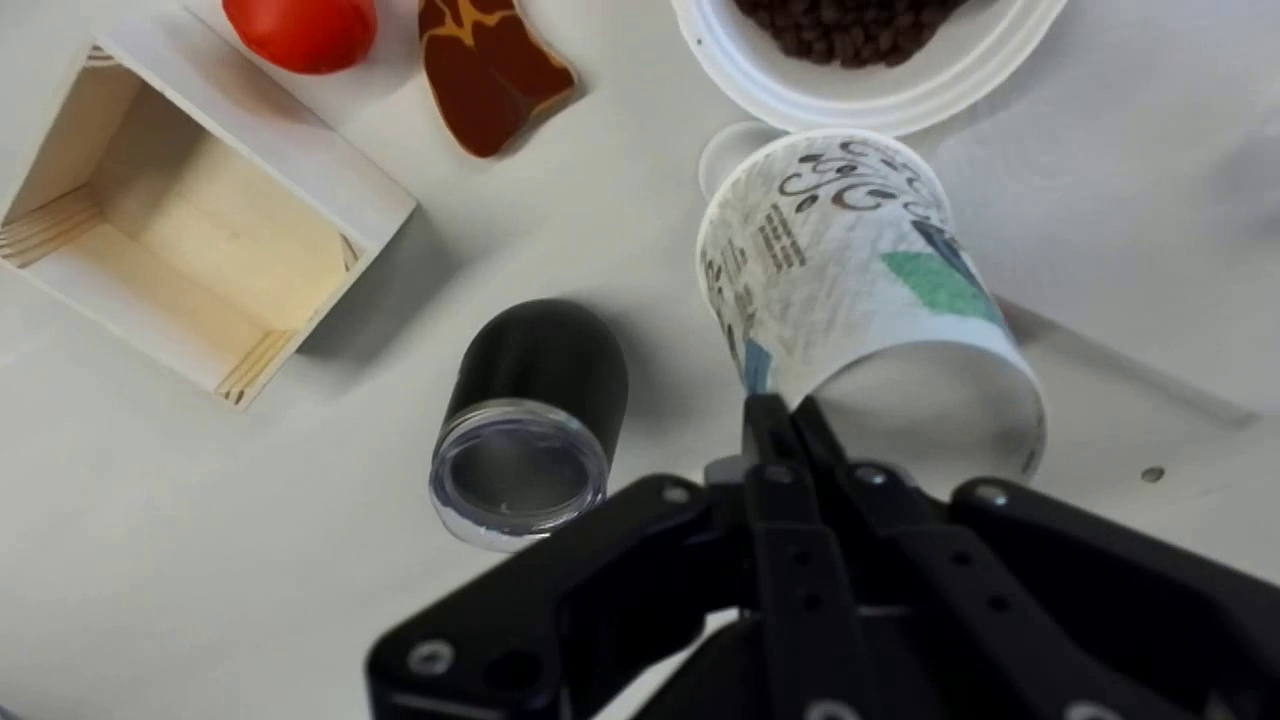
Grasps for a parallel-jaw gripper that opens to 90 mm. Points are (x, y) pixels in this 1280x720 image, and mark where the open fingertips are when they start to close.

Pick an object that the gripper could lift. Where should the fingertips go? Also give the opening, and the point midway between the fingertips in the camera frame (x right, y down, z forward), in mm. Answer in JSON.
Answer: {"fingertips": [[436, 411], [618, 457]], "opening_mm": 90, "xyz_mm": [-56, 35, 355]}

